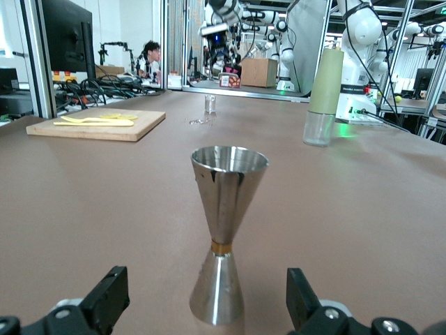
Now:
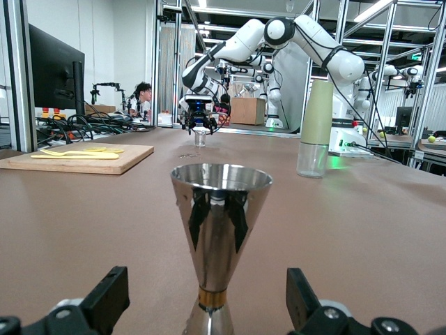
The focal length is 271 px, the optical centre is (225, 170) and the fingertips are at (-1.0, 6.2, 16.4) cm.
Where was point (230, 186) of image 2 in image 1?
[236, 165]
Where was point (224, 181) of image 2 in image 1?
[231, 160]
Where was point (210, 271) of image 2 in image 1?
[219, 230]
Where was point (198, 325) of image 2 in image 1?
[211, 267]
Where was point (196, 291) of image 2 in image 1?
[208, 243]
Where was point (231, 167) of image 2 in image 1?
[237, 149]
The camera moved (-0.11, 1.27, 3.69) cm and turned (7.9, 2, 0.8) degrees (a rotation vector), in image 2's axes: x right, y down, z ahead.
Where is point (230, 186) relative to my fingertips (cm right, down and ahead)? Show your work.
Match in image 1: (236, 165)
Lens distortion: small
Corrected for the turn = (236, 165) rotated by (-7.9, -2, -0.8) degrees = (227, 202)
Disparity in y = 202 - 186 = 16 px
Pixels from centre = 202 - 170 = 32 px
Depth = (focal length × move down - pixels from centre × move ahead) / disparity = (271 × 1.27 - 32 × 3.69) / 16 = (344.17 - 118.08) / 16 = 226.09 / 16 = 14.1 cm
Right of the camera = (x - centre x) × depth / focal length = (230 - 225) × 14.1 / 271 = 0.3 cm
Down from the camera = (y - centre y) × depth / focal length = (186 - 170) × 14.1 / 271 = 0.8 cm
From the fingertips = (right, down, depth) - fingertips = (0.3, 0.8, 14.1) - (-1.0, 6.2, 16.4) = (1.3, -5.4, -2.3) cm
Between the fingers? no
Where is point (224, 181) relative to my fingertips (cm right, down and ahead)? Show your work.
Match in image 1: (231, 160)
Lens distortion: small
Corrected for the turn = (231, 160) rotated by (-7.9, -2, -0.8) degrees = (222, 197)
Disparity in y = 197 - 181 = 16 px
Pixels from centre = 197 - 170 = 27 px
Depth = (focal length × move down - pixels from centre × move ahead) / disparity = (271 × 1.27 - 27 × 3.69) / 16 = (344.17 - 99.63) / 16 = 244.54 / 16 = 15.3 cm
Right of the camera = (x - centre x) × depth / focal length = (224 - 225) × 15.3 / 271 = -0.1 cm
Down from the camera = (y - centre y) × depth / focal length = (181 - 170) × 15.3 / 271 = 0.6 cm
From the fingertips = (right, down, depth) - fingertips = (-0.1, 0.6, 15.3) - (-1.0, 6.2, 16.4) = (0.9, -5.6, -1.1) cm
Between the fingers? no
